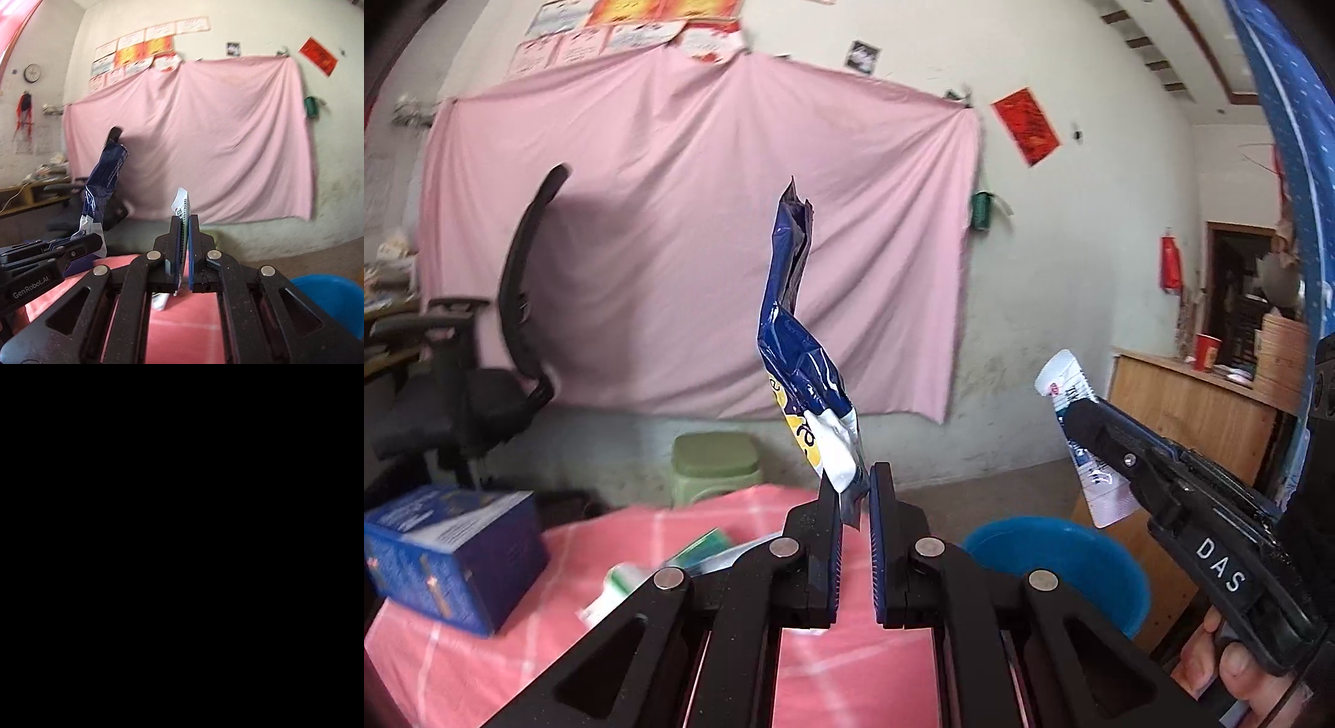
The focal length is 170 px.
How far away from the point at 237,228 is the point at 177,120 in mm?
795

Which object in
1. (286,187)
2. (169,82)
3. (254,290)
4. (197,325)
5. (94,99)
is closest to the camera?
(254,290)

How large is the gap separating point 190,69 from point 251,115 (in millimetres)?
510

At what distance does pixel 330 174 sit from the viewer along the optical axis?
855 mm

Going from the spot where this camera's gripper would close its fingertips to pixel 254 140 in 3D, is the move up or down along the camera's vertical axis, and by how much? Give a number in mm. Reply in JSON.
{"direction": "up", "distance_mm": 276}

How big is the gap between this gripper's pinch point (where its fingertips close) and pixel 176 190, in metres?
0.950

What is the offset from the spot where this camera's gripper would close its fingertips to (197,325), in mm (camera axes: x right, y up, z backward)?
(18, -173, -51)

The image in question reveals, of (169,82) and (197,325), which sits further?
(169,82)

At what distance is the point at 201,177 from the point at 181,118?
1.288 feet

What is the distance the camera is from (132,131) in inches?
43.48

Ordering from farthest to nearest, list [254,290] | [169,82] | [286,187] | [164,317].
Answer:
[169,82] → [286,187] → [164,317] → [254,290]

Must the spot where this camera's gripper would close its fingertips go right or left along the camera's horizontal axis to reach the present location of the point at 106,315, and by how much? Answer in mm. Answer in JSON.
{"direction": "left", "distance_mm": 34}

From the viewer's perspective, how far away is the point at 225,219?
102.9 cm

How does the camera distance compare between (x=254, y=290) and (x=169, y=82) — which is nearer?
(x=254, y=290)

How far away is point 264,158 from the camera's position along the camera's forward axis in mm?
924

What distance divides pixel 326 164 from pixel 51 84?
8.111 feet

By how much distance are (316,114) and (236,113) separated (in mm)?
552

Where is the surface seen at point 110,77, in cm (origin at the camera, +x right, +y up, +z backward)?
(-59.9, 86.2, -114.9)

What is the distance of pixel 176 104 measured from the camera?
102.8 centimetres

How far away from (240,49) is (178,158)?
3.019 feet

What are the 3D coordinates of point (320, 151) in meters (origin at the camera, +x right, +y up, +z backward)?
(0.930, 0.201, -0.860)

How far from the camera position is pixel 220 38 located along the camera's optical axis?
0.922 metres

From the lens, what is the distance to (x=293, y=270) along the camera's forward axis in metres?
0.830

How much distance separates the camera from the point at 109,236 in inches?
51.27

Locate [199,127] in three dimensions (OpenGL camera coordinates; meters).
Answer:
(0.104, 0.337, -1.018)

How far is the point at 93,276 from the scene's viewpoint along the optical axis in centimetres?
6.2

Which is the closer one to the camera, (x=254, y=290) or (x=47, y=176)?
(x=254, y=290)
